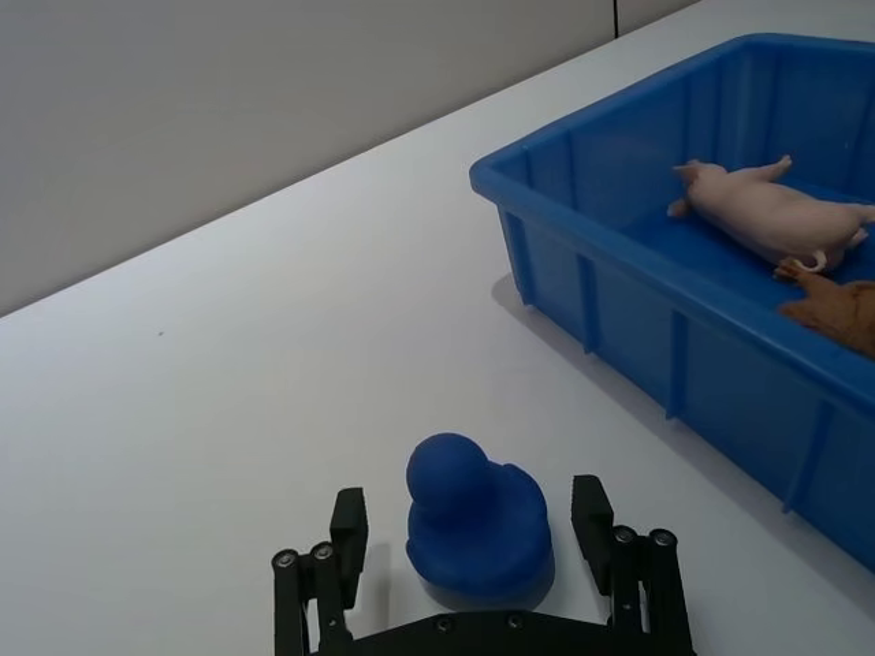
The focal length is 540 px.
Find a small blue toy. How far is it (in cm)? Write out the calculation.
Position in the image: (477, 525)
Edge pixels: (408, 520), (547, 520)
Size in pixels = 547 - 408 = 139 px
Real size: about 4.0 cm
Distance = focal length * real size / size in pixels = 540 * 4.0 / 139 = 15.5 cm
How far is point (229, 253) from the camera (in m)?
0.380
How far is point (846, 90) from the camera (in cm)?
23.8
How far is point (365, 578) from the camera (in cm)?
17.4
